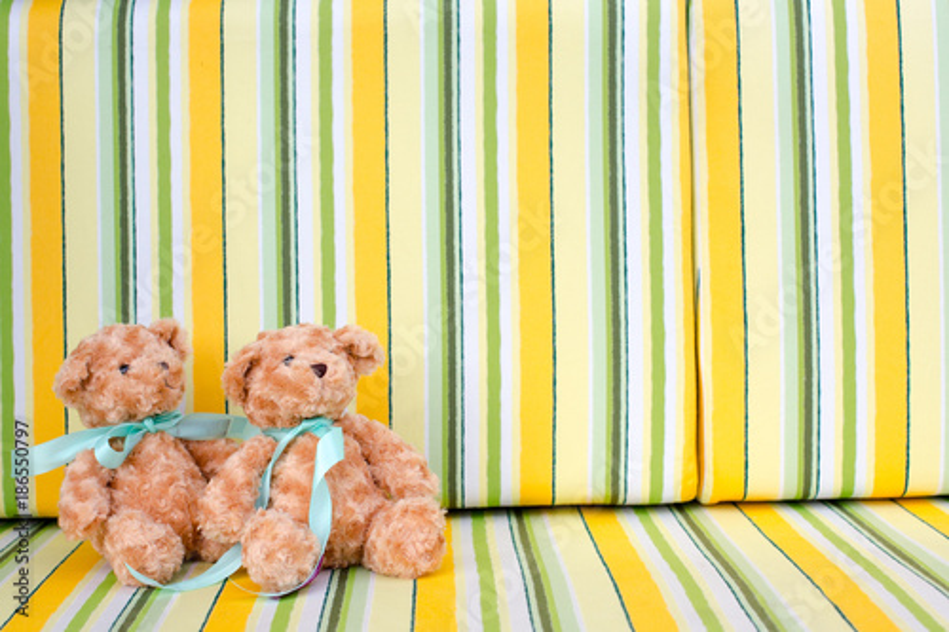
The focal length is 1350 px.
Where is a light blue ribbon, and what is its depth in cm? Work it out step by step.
Pixel: (133, 437)
Opposite edges: (29, 456), (245, 420)
Apparent span = √((245 − 29)² + (456 − 420)²) = 219 px
True span ≈ 20.3 cm
Distance from the camera = focal length × true span ÷ apparent span = 1350 × 20.3 ÷ 219 = 125.1 cm
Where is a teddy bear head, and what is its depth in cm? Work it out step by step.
Pixel: (300, 372)
Opposite edges: (226, 393), (380, 350)
Apparent span = √((380 − 226)² + (393 − 350)²) = 160 px
True span ≈ 14.6 cm
Distance from the camera = focal length × true span ÷ apparent span = 1350 × 14.6 ÷ 160 = 123.2 cm
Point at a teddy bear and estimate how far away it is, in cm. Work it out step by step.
Pixel: (355, 483)
Opposite edges: (268, 333), (372, 570)
Apparent span = √((372 − 268)² + (570 − 333)²) = 259 px
True span ≈ 23.6 cm
Distance from the camera = focal length × true span ÷ apparent span = 1350 × 23.6 ÷ 259 = 123.0 cm
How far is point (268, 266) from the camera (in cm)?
138.0
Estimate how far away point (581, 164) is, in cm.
139.6
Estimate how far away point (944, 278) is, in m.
1.417
